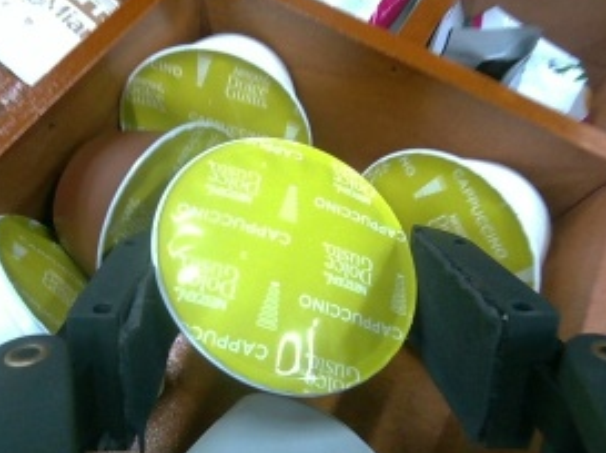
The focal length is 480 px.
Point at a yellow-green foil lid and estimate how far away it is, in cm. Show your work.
Pixel: (442, 196)
Endpoints: (369, 168), (524, 234)
Span in the image = sqrt((524 - 369)**2 + (234 - 168)**2) = 168 px
True span ~ 4.0 cm
Depth = focal length * true span / span in the image = 480 * 4.0 / 168 = 11.4 cm
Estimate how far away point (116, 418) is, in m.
0.072
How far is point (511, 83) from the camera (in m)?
0.131
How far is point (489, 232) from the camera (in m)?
0.107
